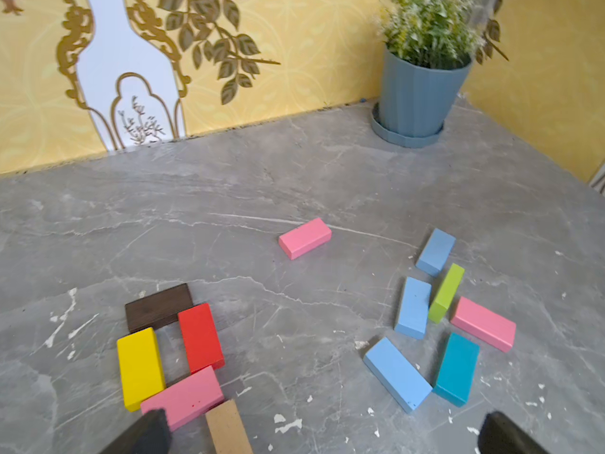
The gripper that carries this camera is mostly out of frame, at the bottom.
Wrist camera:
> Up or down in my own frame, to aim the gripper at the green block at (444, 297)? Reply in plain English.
To aim directly at the green block at (444, 297), the end effector must shift, in its own frame, down.
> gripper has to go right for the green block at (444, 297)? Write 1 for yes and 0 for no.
1
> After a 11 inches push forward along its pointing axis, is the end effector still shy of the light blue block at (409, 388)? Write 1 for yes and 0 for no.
0
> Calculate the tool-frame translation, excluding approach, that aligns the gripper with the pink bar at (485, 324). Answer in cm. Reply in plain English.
Aligning the claw with the pink bar at (485, 324) in the end effector's frame takes 17.3 centimetres to the right and 12.9 centimetres down.
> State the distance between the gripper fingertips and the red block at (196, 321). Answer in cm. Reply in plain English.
The red block at (196, 321) sits 24.2 centimetres from the gripper's fingertips.
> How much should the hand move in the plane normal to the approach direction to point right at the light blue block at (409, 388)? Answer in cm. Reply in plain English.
Aligning the claw with the light blue block at (409, 388) in gripper coordinates takes 8.1 centimetres to the right and 14.7 centimetres down.
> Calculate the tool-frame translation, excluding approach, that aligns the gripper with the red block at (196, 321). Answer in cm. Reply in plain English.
Aligning the claw with the red block at (196, 321) in the gripper's own frame takes 11.7 centimetres to the left and 11.0 centimetres down.
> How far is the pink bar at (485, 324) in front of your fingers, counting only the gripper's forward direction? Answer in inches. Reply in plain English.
To be level with the pink bar at (485, 324), the gripper must still advance 7.8 inches.
